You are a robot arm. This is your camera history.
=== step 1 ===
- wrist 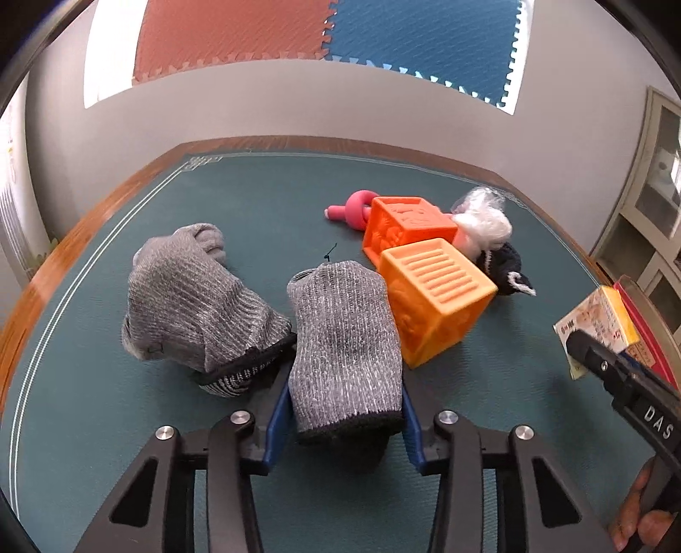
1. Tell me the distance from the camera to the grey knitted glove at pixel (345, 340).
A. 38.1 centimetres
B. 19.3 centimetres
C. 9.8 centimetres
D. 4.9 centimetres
C
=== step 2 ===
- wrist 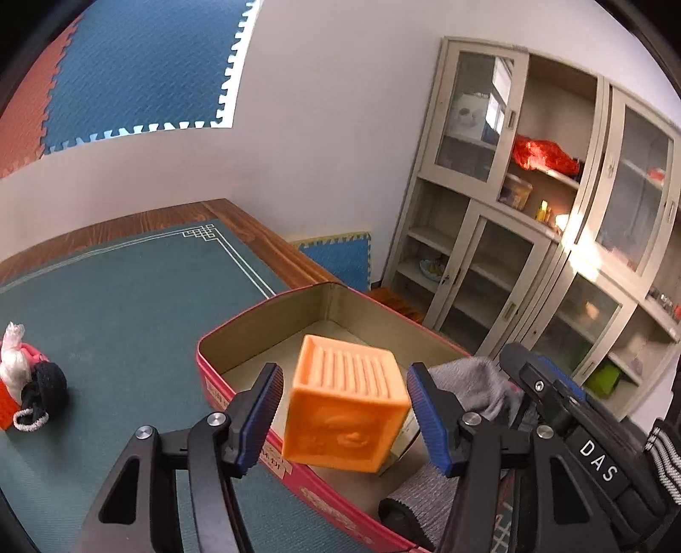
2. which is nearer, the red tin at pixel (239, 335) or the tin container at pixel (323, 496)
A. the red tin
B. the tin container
B
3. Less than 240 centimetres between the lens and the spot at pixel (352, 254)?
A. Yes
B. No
A
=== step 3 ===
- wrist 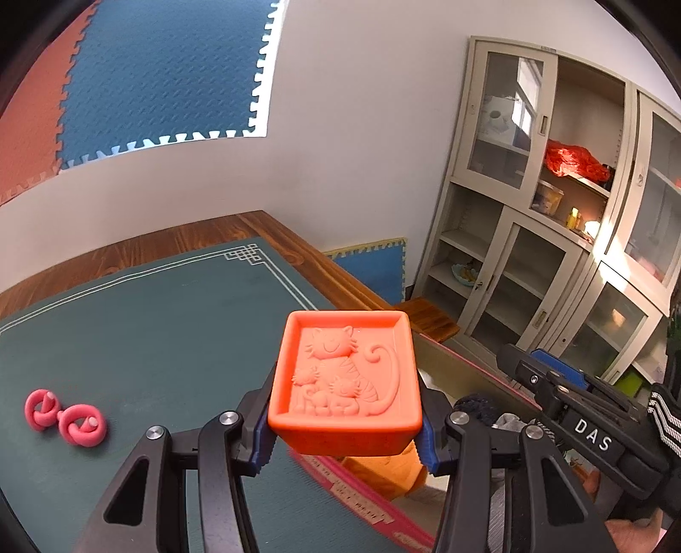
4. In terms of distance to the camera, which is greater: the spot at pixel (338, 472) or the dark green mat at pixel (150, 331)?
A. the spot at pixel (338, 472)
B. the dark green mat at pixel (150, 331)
B
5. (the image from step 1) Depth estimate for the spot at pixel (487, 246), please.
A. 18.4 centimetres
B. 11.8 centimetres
A
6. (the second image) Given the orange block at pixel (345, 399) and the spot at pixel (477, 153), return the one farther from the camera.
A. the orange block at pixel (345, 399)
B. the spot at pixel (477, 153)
B
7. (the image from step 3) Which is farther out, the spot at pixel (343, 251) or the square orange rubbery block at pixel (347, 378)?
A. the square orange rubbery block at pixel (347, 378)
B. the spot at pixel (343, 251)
B
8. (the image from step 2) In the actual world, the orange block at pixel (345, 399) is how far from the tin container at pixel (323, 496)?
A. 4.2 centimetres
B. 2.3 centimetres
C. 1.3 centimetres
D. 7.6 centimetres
D
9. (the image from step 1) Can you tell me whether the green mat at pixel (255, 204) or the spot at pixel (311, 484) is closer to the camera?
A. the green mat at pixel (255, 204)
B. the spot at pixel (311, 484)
B
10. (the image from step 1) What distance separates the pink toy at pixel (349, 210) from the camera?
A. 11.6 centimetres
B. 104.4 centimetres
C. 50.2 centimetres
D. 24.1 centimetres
D
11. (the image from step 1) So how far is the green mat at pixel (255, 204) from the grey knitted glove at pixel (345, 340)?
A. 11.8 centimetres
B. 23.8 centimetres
B
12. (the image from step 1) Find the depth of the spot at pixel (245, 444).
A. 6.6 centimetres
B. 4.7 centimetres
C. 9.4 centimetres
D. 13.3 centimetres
A
